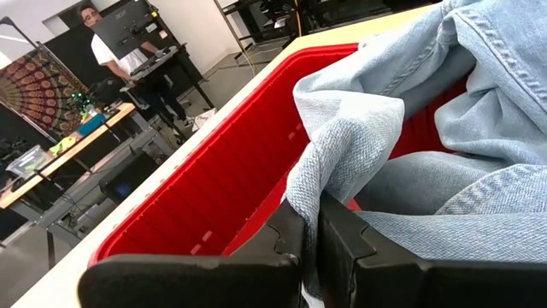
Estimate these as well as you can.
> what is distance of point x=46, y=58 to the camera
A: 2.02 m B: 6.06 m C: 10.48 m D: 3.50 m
D
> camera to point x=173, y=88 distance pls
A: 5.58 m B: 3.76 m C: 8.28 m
B
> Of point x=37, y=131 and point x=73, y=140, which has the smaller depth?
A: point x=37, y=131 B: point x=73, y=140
B
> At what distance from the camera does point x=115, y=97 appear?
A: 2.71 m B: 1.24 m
A
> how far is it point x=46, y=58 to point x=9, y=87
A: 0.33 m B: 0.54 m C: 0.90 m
B
